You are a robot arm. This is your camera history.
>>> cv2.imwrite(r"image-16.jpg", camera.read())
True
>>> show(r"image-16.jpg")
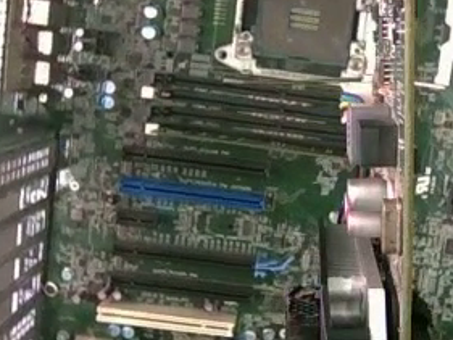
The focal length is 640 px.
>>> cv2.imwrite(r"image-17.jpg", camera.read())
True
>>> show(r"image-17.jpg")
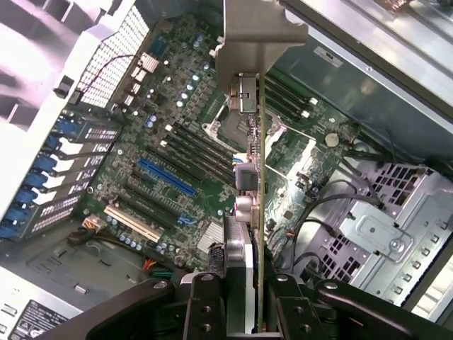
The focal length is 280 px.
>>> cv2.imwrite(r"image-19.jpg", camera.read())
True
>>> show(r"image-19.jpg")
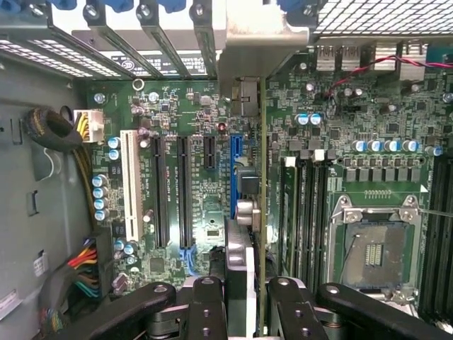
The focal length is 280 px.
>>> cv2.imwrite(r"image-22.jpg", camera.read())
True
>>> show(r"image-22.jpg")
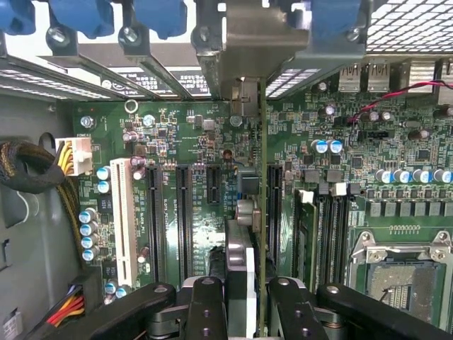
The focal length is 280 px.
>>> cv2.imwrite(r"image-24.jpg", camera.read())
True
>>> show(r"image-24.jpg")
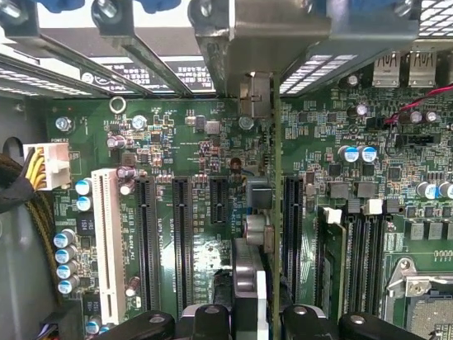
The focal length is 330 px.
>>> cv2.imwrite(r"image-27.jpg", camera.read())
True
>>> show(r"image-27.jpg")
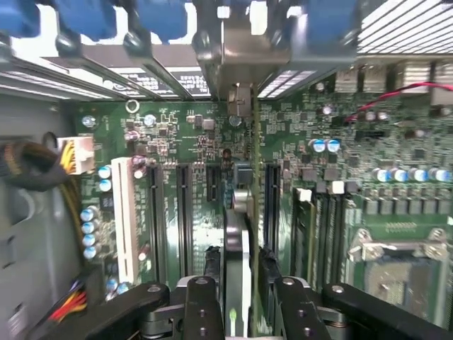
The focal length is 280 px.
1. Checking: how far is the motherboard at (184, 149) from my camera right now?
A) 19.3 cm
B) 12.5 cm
A
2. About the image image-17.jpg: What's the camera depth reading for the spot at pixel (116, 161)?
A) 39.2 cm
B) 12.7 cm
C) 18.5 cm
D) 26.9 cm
A
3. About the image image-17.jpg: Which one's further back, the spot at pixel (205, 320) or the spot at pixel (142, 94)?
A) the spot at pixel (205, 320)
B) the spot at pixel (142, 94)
B
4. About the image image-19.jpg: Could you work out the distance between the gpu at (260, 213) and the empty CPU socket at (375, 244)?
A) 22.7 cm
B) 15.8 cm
B
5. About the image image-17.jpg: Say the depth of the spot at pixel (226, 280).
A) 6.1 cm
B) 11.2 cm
B
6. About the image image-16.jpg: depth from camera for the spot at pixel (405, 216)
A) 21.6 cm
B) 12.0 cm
B
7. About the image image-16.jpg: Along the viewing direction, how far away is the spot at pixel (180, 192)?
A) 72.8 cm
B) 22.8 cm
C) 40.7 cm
C
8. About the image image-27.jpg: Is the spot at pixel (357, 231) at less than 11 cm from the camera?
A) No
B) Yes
A
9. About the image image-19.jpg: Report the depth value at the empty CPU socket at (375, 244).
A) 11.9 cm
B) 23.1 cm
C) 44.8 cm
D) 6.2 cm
B
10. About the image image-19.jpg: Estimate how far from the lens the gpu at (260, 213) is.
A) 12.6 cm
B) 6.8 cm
A
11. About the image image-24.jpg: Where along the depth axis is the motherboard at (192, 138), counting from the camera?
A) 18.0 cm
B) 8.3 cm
A
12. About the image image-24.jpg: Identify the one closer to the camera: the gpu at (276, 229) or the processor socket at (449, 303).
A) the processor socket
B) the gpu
B
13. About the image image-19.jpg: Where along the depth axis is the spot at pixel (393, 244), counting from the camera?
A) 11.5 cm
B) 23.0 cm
B
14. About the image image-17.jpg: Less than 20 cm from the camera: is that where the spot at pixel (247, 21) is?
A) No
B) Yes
B
